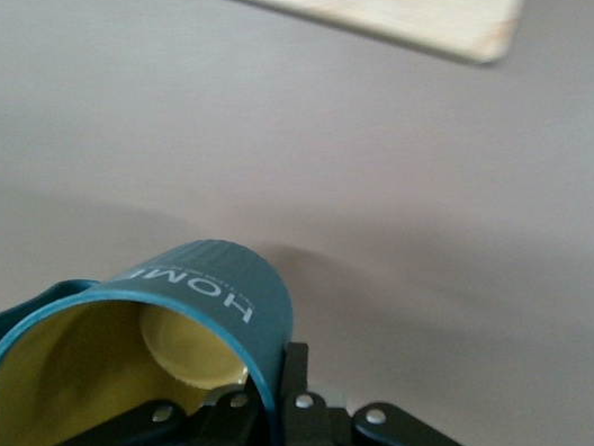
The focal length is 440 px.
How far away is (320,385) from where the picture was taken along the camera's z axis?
28.9 cm

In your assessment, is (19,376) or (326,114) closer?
(19,376)

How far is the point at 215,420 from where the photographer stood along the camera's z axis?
0.112 m

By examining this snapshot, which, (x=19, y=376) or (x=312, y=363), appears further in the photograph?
(x=312, y=363)

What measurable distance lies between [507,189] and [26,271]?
316 mm

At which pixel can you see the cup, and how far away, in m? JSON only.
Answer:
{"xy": [119, 366], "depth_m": 0.178}

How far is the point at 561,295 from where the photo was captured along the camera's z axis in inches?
10.31

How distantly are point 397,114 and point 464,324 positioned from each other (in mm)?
138

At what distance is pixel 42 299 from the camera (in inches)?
6.26

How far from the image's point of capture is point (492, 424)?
0.284 metres

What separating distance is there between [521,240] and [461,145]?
0.069m

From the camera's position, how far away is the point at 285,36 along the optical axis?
0.251 meters

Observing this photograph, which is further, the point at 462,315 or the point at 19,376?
the point at 462,315

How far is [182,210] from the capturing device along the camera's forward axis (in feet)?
0.914

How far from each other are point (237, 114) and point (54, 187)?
131 mm

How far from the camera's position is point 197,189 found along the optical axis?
275 mm

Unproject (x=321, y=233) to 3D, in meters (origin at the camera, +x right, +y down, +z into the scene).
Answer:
(0.015, 0.007, 0.272)

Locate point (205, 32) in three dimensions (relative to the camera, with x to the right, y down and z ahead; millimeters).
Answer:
(-54, -113, 256)
